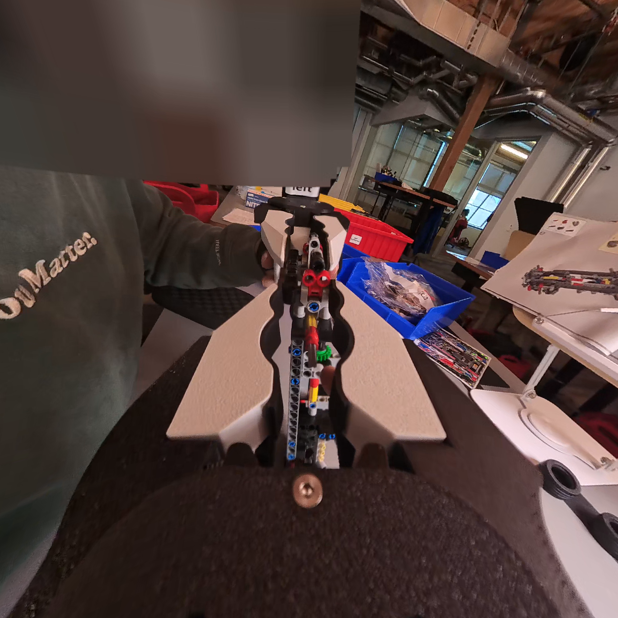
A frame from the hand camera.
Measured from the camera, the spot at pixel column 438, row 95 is 4508 mm away.
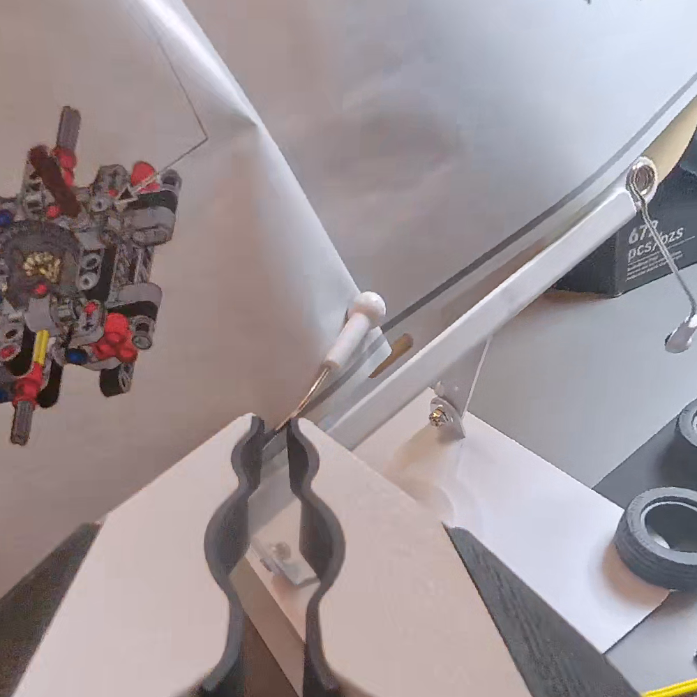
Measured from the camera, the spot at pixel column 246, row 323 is 153 mm away.
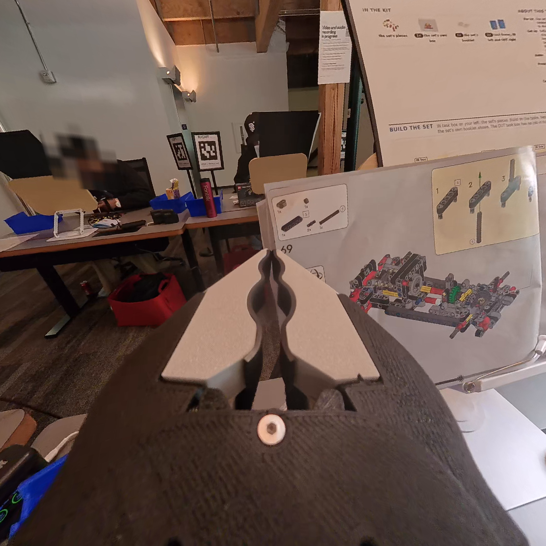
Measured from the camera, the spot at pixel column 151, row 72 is 3258 mm away.
